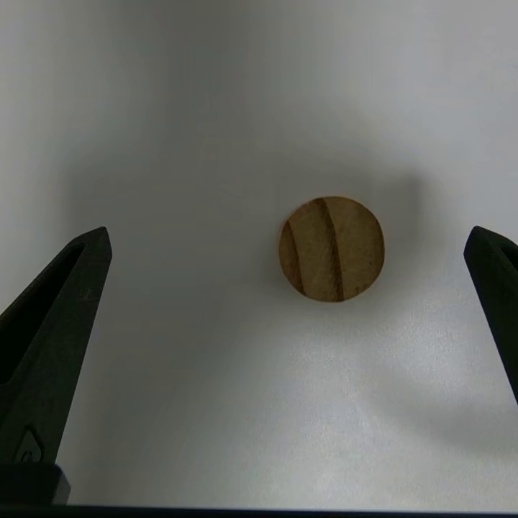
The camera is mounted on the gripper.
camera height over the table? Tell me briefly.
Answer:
The lens's height over the table is 17.4 cm.
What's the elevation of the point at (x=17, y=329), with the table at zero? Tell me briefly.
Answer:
Measured up from the table, the point at (x=17, y=329) is at 8.5 cm.
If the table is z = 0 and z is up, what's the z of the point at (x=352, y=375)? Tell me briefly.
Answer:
The point at (x=352, y=375) is 0.0 cm above the table.
